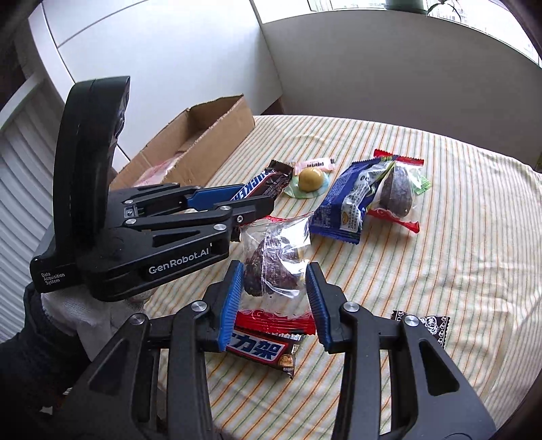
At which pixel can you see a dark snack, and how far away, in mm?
(274, 260), 111 mm

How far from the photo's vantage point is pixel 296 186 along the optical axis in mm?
228

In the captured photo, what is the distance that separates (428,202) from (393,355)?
0.560ft

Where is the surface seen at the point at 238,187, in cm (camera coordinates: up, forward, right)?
(2.3, 18.3, -2.9)

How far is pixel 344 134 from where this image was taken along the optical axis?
26.1 cm

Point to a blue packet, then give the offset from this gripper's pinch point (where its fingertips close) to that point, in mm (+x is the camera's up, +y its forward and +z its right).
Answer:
(352,200), offset (47, 25, 62)

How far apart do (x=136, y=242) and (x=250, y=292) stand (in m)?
0.066

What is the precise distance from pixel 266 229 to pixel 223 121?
0.207m

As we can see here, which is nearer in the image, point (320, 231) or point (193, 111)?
point (320, 231)

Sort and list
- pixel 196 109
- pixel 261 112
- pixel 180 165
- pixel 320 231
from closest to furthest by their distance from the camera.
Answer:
pixel 320 231 < pixel 180 165 < pixel 196 109 < pixel 261 112

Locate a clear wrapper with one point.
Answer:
[398, 189]

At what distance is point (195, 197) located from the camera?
0.165 metres

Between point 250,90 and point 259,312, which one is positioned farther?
point 250,90

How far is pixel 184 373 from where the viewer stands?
4.2 centimetres

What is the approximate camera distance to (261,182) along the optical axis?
169 millimetres

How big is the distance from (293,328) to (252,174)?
0.203 m

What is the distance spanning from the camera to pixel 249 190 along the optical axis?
6.64 inches

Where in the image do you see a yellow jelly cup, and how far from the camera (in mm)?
(310,179), 214 mm

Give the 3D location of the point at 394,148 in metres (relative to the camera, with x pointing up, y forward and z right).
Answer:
(0.081, 0.219, 0.154)

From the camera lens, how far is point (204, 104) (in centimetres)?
35.5

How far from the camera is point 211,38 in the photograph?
40.2 centimetres

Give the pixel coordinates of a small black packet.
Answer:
(426,325)
